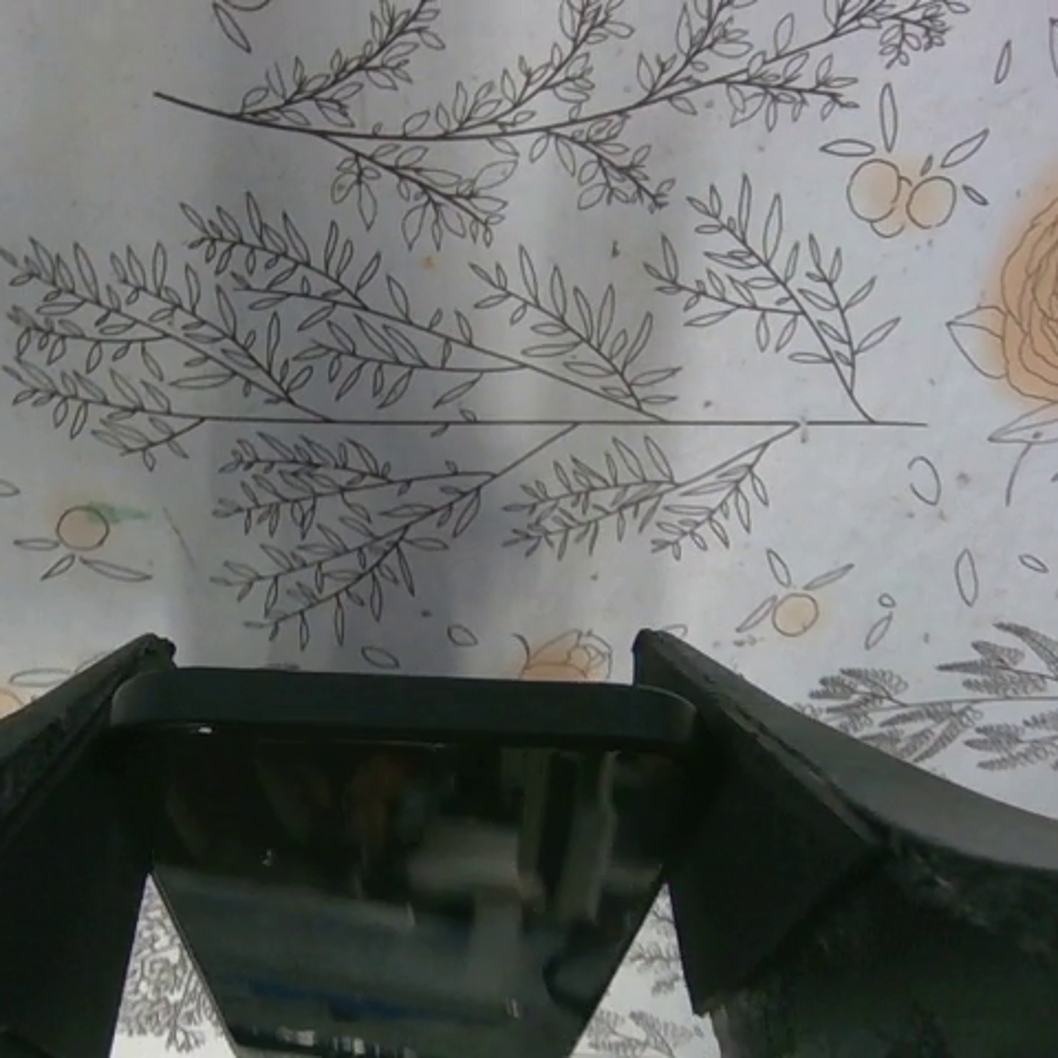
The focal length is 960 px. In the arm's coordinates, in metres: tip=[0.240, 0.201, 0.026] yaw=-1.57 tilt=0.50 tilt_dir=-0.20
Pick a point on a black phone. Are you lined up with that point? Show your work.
Black phone: pixel (417, 832)
Going straight down, the gripper lands at: (405, 656)
Error right in the picture ≈ -0.002 m
Error up in the picture ≈ -0.003 m
Picture right, in the arm's axes = (cos(yaw), sin(yaw)) = (cos(-1.57), sin(-1.57)) = (0.001, -1.000)
Picture up, in the arm's axes = (-sin(yaw), cos(yaw)) = (1.000, 0.001)
Move = error right * picture right + error up * picture up = -0.002 * (0.001, -1.000) + (-0.003) * (1.000, 0.001) = (-0.003, 0.002) m
Goal = tip + move = (0.240, 0.201) + (-0.003, 0.002) = (0.237, 0.203) m
Distance to move = sqrt((-0.003)^2 + 0.002^2) = 0.004 m
Lined up (within 0.02 m)? 0.004 < 0.02, so yes
